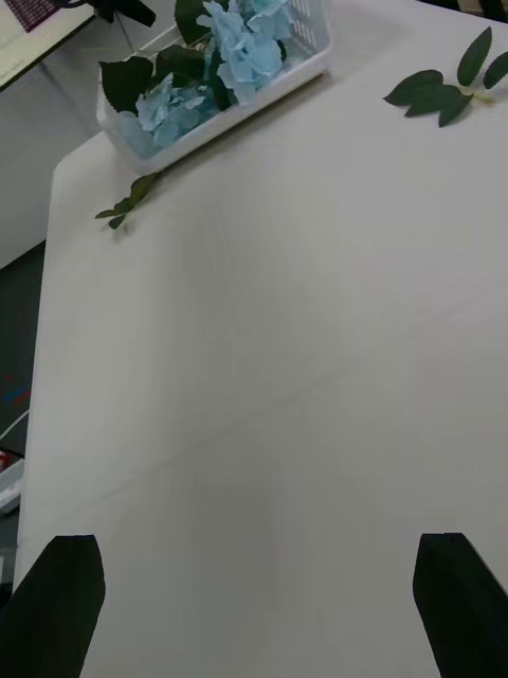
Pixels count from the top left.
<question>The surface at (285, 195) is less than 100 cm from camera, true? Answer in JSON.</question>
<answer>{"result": true}</answer>
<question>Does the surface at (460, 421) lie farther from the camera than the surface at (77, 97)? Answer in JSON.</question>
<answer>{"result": false}</answer>
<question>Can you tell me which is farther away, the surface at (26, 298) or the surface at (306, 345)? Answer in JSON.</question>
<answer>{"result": "surface at (26, 298)"}</answer>
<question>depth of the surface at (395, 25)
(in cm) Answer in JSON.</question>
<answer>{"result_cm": 62.2}</answer>
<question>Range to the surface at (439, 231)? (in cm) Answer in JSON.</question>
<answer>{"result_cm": 37.3}</answer>
